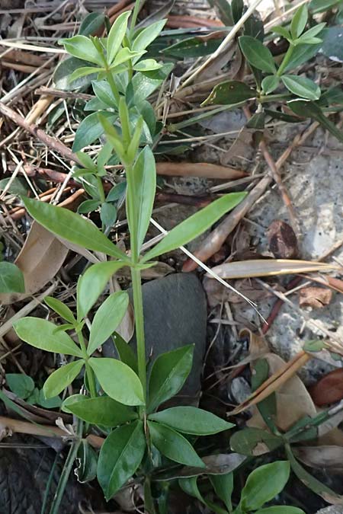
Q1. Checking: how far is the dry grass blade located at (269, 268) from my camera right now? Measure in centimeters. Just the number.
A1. 37

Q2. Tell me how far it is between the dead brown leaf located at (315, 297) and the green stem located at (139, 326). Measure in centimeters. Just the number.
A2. 10

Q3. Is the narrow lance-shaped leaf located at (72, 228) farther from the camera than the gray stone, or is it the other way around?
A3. gray stone

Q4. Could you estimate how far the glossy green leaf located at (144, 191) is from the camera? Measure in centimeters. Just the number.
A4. 29

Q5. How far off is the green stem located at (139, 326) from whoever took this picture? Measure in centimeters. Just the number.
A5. 30

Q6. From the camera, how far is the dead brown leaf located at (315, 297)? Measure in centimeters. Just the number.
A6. 36

